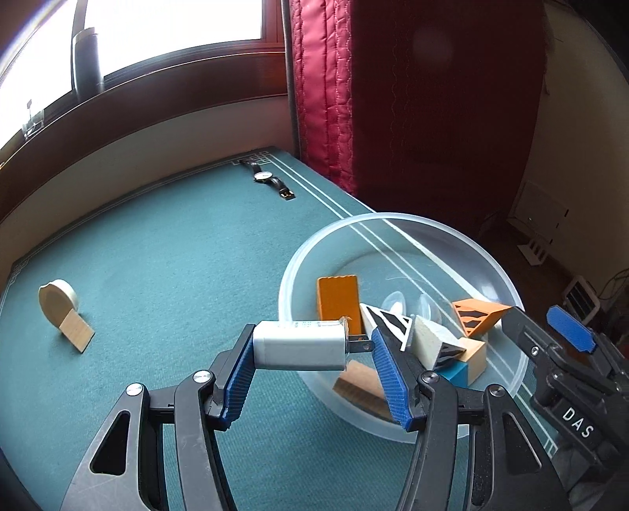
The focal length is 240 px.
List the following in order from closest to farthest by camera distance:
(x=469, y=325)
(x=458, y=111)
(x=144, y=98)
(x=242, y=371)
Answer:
1. (x=242, y=371)
2. (x=469, y=325)
3. (x=144, y=98)
4. (x=458, y=111)

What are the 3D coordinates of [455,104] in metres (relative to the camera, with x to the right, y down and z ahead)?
(0.277, -0.317, 0.337)

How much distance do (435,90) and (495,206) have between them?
0.816m

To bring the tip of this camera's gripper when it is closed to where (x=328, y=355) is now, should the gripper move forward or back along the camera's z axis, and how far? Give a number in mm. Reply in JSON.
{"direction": "back", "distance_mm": 28}

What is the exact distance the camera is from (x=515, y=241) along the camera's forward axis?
136.8cm

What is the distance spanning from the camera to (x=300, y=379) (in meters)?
0.166

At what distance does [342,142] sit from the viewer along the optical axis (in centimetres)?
34.1

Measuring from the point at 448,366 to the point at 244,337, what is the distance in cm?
14.9

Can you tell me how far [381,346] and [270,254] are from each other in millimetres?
179

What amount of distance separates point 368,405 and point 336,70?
0.397m

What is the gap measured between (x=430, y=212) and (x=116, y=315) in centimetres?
60.0

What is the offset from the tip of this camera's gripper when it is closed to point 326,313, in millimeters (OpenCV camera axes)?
(9, 0, 45)

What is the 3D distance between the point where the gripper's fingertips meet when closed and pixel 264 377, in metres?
0.071

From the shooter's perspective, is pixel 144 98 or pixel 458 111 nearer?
pixel 144 98

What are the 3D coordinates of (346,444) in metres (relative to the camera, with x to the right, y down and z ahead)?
(0.022, 0.121, 0.131)

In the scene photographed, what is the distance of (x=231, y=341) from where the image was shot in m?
0.185

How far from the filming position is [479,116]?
0.394 m

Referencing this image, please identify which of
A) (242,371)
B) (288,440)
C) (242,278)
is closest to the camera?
(242,371)

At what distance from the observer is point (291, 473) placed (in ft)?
0.380

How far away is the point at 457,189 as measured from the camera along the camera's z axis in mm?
518

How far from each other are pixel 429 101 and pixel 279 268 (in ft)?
1.223

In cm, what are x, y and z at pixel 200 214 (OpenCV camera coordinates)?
(-16.4, -7.4, 31.6)

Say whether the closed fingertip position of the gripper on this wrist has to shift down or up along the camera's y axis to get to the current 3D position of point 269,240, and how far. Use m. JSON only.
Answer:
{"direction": "up", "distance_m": 0.064}

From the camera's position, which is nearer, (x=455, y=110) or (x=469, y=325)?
(x=469, y=325)

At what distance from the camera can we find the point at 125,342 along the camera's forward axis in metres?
0.173

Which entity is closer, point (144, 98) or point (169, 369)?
point (169, 369)

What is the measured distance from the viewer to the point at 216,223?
0.981 ft
